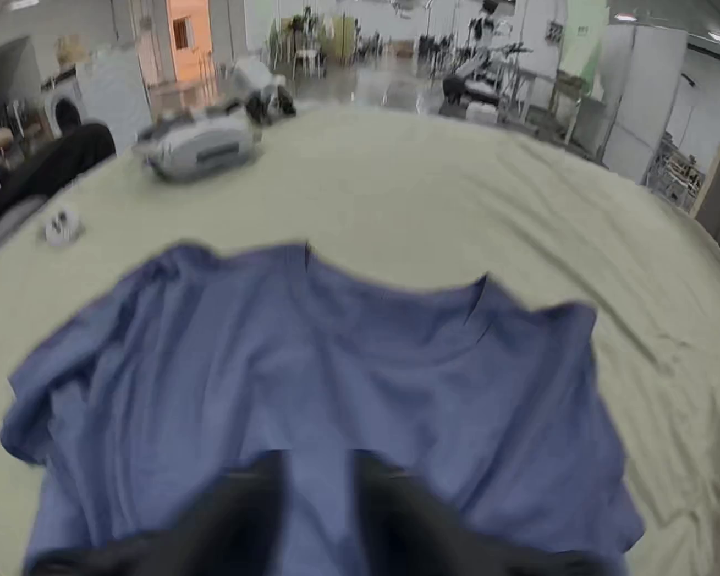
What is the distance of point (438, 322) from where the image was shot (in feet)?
0.877

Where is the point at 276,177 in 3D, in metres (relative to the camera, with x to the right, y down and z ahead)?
(-0.127, -0.176, 0.462)

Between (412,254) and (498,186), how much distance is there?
0.977ft

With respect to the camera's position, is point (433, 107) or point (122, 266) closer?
point (122, 266)

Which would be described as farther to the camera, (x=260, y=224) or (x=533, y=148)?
(x=533, y=148)

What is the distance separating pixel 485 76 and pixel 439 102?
78.4 cm

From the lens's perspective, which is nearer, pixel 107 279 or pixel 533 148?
pixel 107 279

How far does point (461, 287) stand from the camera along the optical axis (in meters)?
0.308

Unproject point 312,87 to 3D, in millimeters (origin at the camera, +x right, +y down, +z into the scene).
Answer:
(-572, -2836, 3808)

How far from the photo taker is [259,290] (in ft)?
0.936

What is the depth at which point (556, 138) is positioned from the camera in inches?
123.99

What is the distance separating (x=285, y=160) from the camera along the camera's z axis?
516 mm

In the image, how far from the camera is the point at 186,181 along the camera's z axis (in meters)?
0.462

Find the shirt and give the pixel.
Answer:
(362, 367)

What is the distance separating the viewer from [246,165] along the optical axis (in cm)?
49.9

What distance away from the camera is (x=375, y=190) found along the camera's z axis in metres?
0.448

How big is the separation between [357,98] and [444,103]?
1.090 m

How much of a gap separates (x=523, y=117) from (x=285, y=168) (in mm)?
4133
